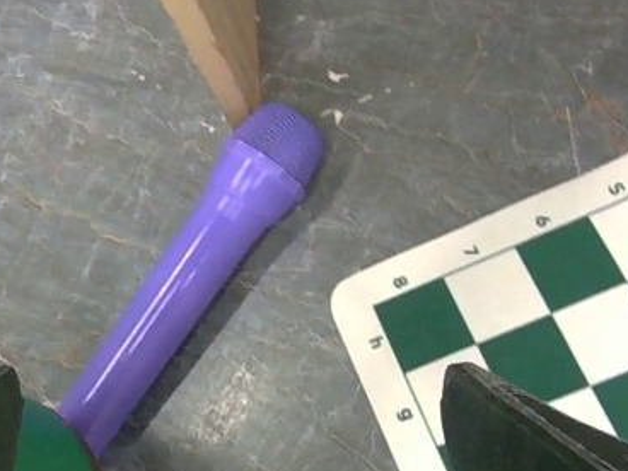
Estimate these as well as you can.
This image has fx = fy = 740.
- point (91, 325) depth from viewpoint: 39.4cm
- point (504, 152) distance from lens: 39.0cm
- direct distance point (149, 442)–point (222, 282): 9.1cm
